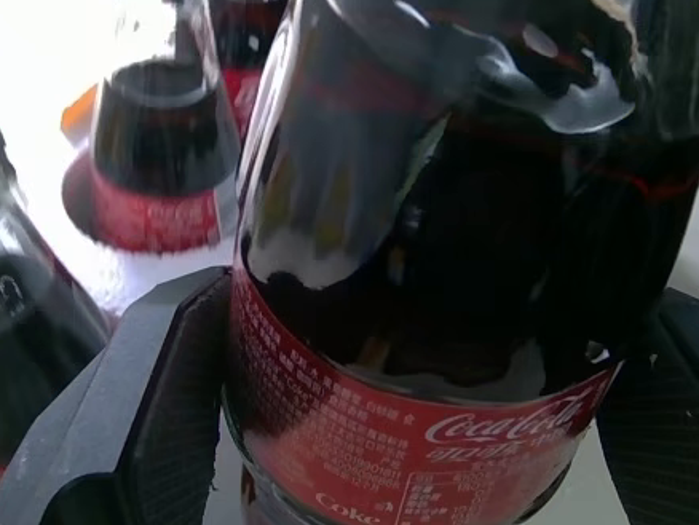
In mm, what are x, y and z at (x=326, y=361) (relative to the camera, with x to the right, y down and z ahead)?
(-2, 10, 67)

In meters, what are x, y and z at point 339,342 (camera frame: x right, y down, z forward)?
(-0.001, 0.008, 0.065)

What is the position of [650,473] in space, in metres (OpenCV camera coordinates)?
(0.035, 0.025, 0.075)

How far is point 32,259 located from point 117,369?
0.077 m

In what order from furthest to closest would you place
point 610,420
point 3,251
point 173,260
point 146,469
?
point 173,260 > point 3,251 > point 610,420 > point 146,469

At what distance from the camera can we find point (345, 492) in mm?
75

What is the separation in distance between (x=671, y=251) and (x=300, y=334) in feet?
0.136

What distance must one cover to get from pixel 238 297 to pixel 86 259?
0.132 metres

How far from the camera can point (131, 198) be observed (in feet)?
0.638

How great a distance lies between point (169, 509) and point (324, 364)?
0.074 ft

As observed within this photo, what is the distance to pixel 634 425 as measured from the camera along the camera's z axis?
0.078m

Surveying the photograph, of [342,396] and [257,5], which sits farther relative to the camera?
[257,5]

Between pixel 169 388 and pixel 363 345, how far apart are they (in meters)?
0.021

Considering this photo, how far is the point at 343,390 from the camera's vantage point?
2.63 inches

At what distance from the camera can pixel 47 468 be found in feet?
0.194

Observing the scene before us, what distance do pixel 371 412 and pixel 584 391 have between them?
25mm

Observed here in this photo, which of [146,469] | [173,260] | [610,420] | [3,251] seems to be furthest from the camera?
[173,260]

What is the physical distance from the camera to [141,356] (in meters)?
0.069

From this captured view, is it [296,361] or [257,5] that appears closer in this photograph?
[296,361]

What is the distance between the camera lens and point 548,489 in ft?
0.272

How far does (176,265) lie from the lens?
0.655 ft

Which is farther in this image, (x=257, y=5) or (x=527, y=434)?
(x=257, y=5)

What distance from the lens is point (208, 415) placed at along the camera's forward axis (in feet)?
0.263
